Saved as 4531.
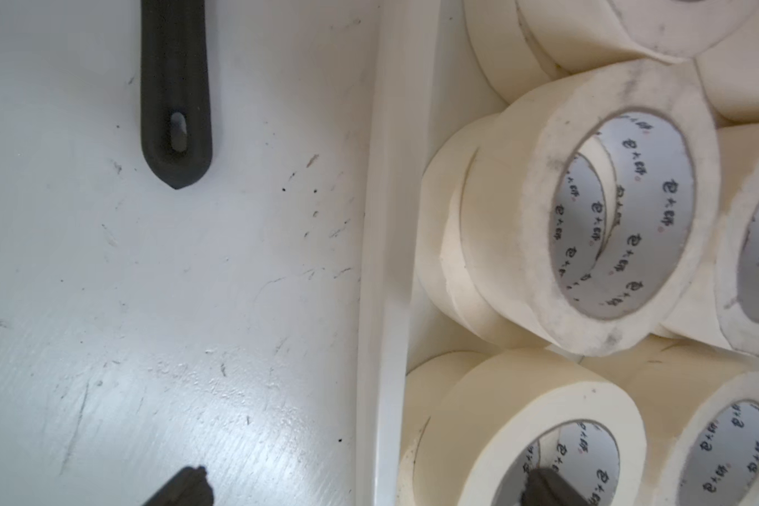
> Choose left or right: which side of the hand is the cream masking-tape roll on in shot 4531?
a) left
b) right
b) right
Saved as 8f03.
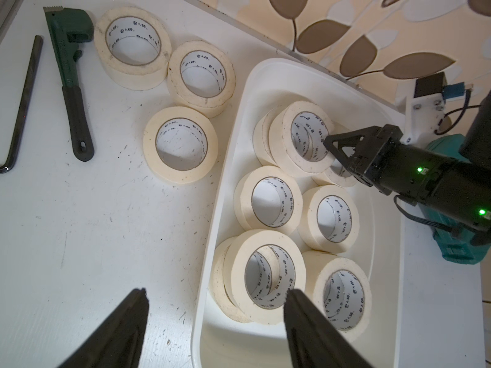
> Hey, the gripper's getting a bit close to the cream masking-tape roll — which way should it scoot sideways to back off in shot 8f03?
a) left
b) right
b) right
